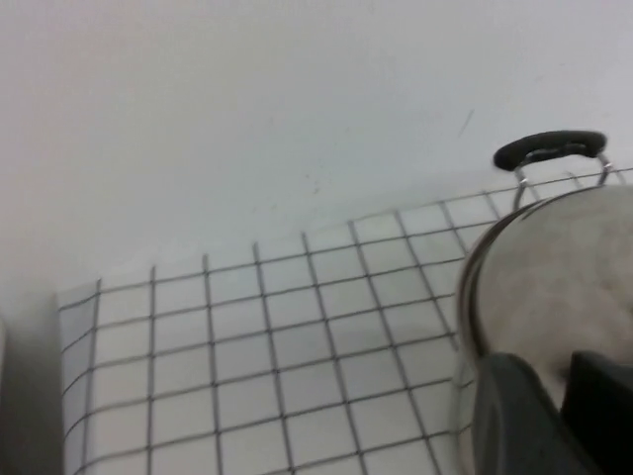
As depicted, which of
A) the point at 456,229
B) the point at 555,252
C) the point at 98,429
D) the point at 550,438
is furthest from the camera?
the point at 456,229

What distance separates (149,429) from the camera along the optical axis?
444 mm

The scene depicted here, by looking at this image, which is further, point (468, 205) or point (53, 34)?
point (468, 205)

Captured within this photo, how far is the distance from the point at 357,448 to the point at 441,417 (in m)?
0.068

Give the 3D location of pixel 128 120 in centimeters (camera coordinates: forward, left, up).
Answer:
(46.4, 14.2, 9.7)

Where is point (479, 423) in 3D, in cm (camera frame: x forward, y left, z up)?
(11.1, -3.1, -3.3)

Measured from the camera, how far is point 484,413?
0.347 ft

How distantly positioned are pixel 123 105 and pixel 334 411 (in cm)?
28.1

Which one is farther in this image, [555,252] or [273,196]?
[273,196]

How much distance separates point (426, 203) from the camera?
0.623 m

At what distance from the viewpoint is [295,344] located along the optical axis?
1.634 ft

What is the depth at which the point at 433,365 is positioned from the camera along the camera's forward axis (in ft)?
1.573

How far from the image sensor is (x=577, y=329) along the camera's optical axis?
0.321 metres

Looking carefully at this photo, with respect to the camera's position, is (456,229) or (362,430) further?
(456,229)

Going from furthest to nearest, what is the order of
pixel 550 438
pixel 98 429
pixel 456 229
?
pixel 456 229
pixel 98 429
pixel 550 438

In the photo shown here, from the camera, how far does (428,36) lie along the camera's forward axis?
0.488 m

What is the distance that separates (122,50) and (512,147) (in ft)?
0.936

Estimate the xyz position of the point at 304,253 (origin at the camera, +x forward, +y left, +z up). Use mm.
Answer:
(579, 8, -8)

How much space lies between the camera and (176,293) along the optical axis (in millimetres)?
544

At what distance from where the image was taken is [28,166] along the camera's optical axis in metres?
0.461

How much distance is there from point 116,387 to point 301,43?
0.305 metres

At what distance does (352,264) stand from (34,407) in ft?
1.224

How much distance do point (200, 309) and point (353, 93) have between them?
0.230 meters
